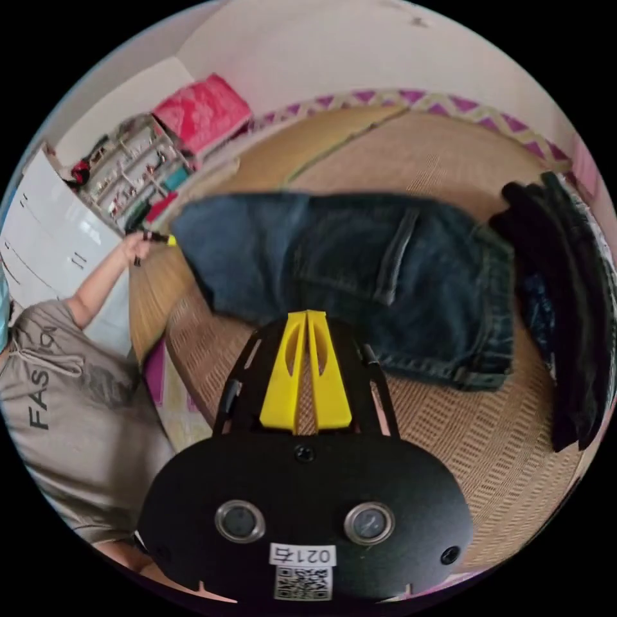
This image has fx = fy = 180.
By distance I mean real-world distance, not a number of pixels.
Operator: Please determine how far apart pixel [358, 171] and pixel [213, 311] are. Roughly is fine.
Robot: Roughly 57 centimetres.
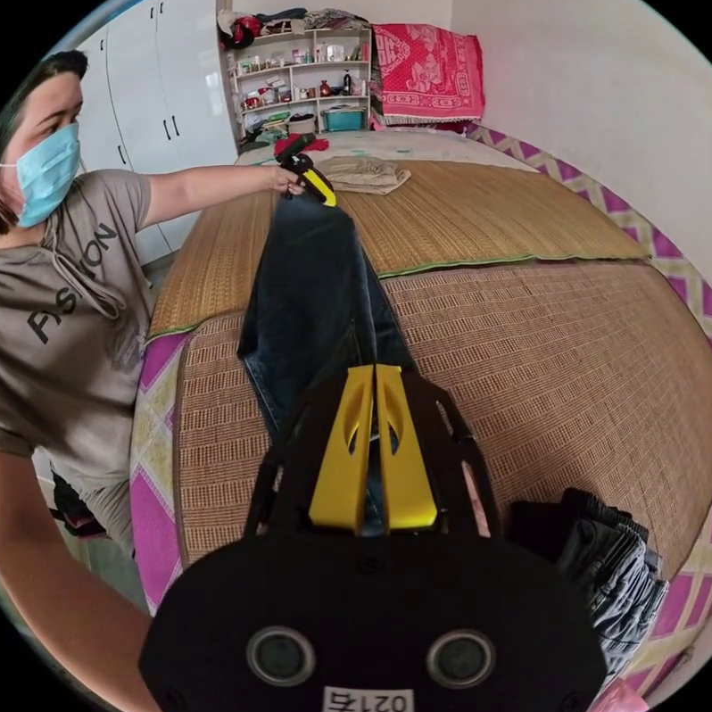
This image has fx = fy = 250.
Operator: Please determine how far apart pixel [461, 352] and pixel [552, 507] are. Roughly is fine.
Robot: Roughly 39 centimetres.
